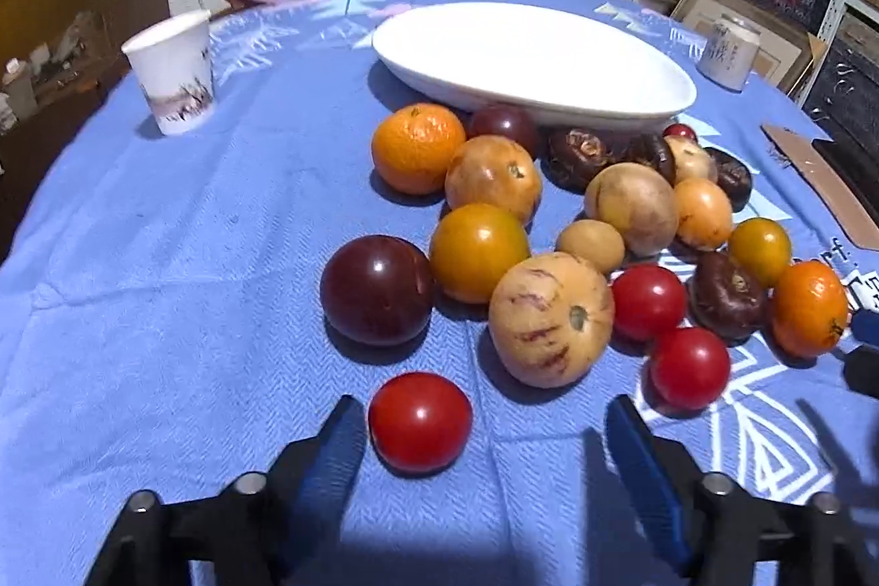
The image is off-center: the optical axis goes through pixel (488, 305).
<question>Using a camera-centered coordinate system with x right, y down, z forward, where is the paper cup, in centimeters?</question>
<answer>[-22.0, -14.1, 21.7]</answer>
